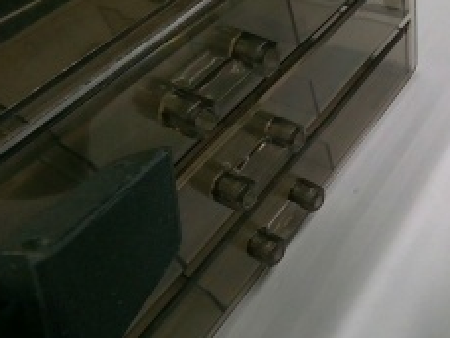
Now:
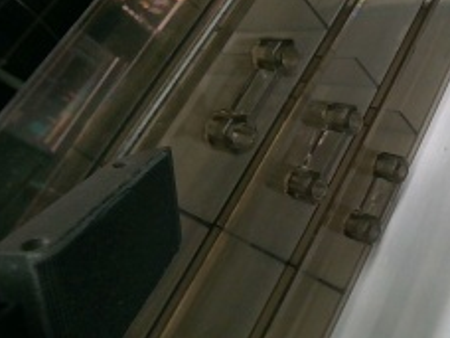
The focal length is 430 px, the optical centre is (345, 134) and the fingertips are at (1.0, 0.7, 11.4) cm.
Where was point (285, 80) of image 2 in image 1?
[257, 78]
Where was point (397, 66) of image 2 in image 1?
[337, 102]
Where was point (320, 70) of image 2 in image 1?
[279, 82]
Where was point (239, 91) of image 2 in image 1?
[205, 75]
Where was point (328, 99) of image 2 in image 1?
[275, 112]
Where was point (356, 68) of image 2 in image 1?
[307, 90]
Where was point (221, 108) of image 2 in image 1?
[182, 86]
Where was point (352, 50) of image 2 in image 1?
[308, 74]
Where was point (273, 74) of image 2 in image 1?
[250, 69]
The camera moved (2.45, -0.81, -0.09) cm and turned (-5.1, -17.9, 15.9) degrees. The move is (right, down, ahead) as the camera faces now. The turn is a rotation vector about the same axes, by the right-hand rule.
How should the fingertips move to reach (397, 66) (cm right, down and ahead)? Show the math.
Same point in image 1: (337, 102)
Lens distortion: small
Without the rotation = (337, 102) rotated by (5.1, 17.9, -15.9) degrees = (459, 46)
Shift in x = 459 − 397 = 62 px
Pixels from centre = 459 − 345 = 114 px
Depth = (focal length × move right − pixels from centre × move ahead) ÷ shift = (430 × 2.45 − 114 × (-0.09)) ÷ 62 = (1053.5 − (-10.26)) ÷ 62 = 1063.76 ÷ 62 = 17.2 cm
Right of the camera = (x − centre x) × depth ÷ focal length = (397 − 345) × 17.2 ÷ 430 = 2.1 cm
Down from the camera = (y − centre y) × depth ÷ focal length = (66 − 134) × 17.2 ÷ 430 = -2.7 cm
From the fingertips = (right, down, depth) − fingertips = (2.1, -2.7, 17.2) − (1.0, 0.7, 11.4) = (1.1, -3.4, 5.8) cm
Would closing now pinch that exact spot? no
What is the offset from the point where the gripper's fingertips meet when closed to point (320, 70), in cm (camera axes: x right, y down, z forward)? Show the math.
Same point in image 1: (279, 82)
Lens distortion: small
Without the rotation = (279, 82) rotated by (5.1, 17.9, -15.9) degrees = (395, 45)
Shift in x = 395 − 320 = 75 px
Pixels from centre = 395 − 345 = 50 px
Depth = (focal length × move right − pixels from centre × move ahead) ÷ shift = (430 × 2.45 − 50 × (-0.09)) ÷ 75 = (1053.5 − (-4.5)) ÷ 75 = 1058 ÷ 75 = 14.1 cm
Right of the camera = (x − centre x) × depth ÷ focal length = (320 − 345) × 14.1 ÷ 430 = -0.8 cm
Down from the camera = (y − centre y) × depth ÷ focal length = (70 − 134) × 14.1 ÷ 430 = -2.1 cm
From the fingertips = (right, down, depth) − fingertips = (-0.8, -2.1, 14.1) − (1.0, 0.7, 11.4) = (-1.8, -2.8, 2.7) cm
Would closing now pinch that exact spot? no
